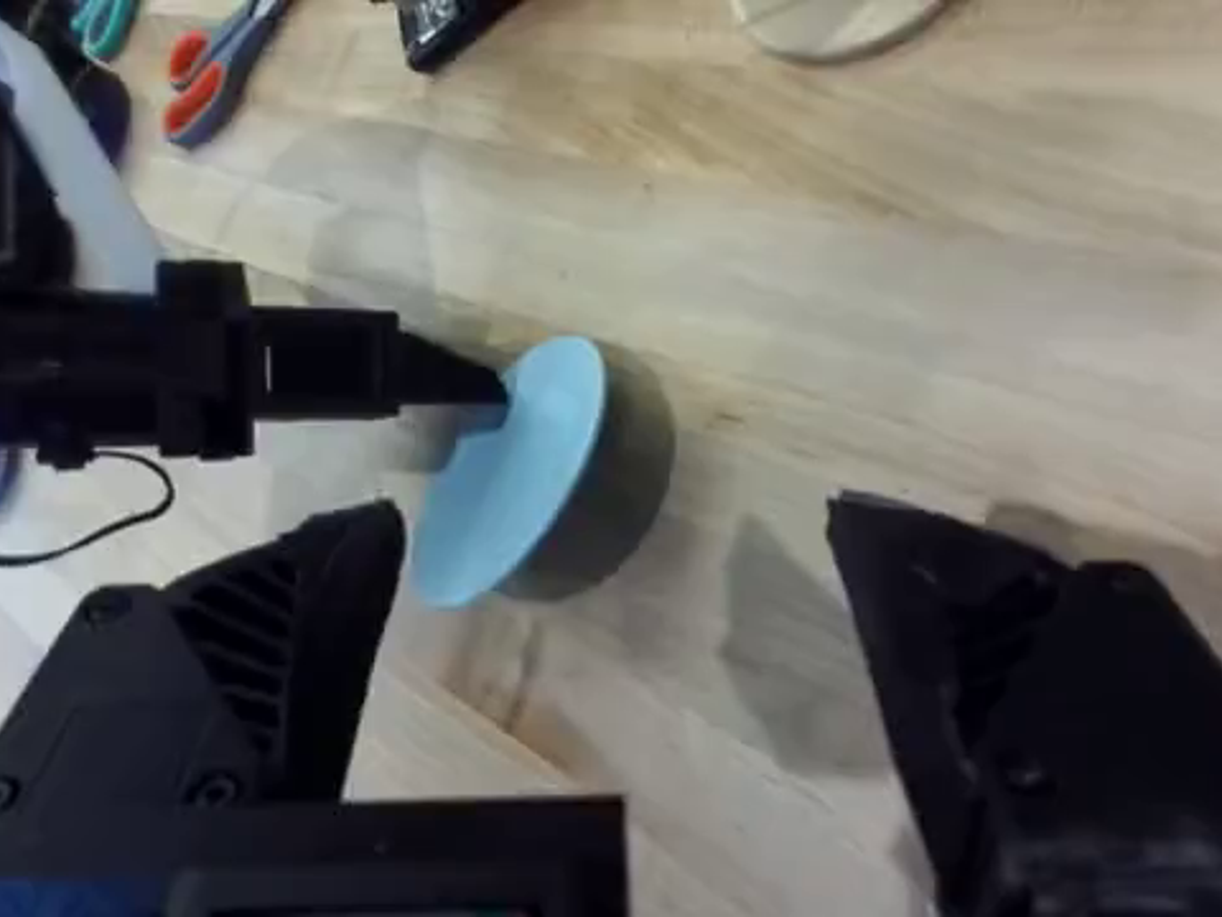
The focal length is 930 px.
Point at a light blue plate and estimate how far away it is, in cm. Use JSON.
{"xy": [510, 475], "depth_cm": 34.7}
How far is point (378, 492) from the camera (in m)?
0.430
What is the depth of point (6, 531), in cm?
63.9
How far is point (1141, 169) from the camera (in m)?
0.268
